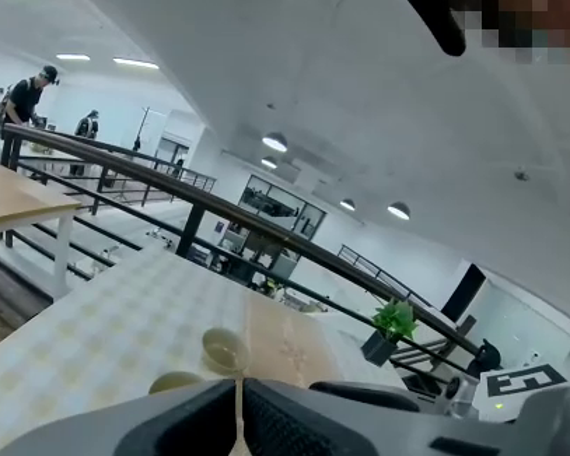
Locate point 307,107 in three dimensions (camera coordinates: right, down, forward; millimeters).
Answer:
(497, -2381, 4115)

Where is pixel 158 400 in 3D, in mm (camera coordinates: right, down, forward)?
(-50, 70, 58)

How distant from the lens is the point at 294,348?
0.585 meters

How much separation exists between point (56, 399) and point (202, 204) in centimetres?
89.2

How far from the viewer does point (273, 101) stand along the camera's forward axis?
4246mm

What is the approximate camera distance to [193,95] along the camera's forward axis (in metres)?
3.287

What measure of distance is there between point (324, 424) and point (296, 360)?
0.570 metres

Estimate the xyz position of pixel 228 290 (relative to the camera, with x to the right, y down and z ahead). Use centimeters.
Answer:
(-19.9, 22.3, 71.9)

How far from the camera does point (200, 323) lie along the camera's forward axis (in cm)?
46.7

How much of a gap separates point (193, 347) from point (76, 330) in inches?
9.73

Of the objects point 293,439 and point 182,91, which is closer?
point 293,439

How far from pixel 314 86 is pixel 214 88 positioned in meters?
1.686

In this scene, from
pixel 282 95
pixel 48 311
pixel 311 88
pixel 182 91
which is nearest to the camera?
pixel 48 311

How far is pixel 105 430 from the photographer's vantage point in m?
0.031

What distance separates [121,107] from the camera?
149.72 inches

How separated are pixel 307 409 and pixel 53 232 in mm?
1646

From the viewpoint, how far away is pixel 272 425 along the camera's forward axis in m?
0.065

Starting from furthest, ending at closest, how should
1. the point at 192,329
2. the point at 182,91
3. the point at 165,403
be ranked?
the point at 182,91 > the point at 192,329 > the point at 165,403

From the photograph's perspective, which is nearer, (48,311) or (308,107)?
(48,311)

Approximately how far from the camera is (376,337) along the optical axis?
2.619 ft

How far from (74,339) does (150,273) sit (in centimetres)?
33.5

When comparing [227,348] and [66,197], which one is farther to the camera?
[66,197]

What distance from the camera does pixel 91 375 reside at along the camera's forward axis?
18.7cm
